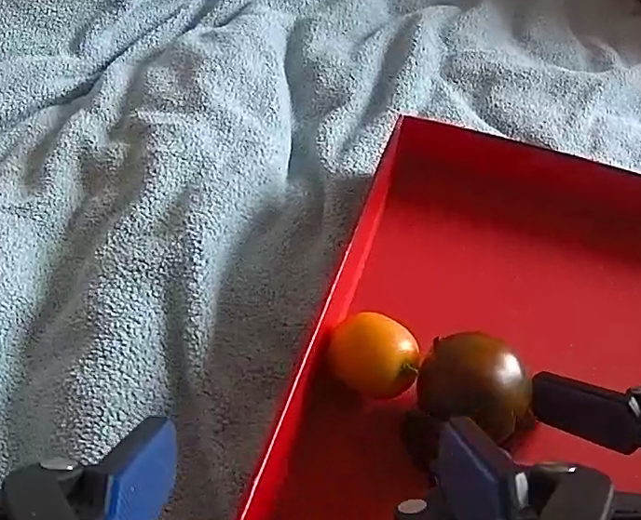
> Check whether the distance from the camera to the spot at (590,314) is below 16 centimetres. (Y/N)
N
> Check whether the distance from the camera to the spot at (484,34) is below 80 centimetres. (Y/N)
Y
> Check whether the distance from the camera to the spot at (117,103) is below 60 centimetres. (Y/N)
Y
